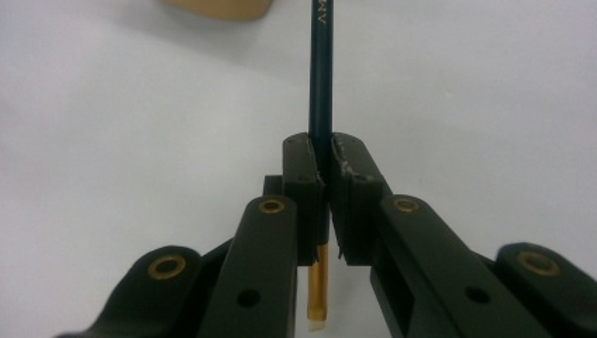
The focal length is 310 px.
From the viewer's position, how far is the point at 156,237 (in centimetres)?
15.2

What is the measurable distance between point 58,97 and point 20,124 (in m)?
0.03

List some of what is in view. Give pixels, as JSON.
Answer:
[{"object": "dark blue-green paintbrush", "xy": [321, 78]}]

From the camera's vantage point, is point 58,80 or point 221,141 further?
point 58,80

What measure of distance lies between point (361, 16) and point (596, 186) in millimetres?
128

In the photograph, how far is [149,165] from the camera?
159 millimetres

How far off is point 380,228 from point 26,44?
9.06 inches

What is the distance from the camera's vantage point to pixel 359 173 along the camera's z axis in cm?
8.1

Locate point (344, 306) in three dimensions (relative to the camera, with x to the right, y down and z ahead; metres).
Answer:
(0.020, 0.061, 0.135)

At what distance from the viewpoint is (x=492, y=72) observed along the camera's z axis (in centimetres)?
14.0

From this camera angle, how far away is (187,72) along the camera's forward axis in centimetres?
16.3

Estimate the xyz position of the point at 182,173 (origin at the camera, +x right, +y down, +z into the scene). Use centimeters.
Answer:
(-5.9, 0.3, 15.5)

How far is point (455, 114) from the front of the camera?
0.14 meters

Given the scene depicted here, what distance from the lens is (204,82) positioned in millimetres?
161

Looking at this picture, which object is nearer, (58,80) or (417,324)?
(417,324)

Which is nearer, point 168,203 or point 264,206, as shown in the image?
point 264,206

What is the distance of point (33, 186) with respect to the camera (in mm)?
167
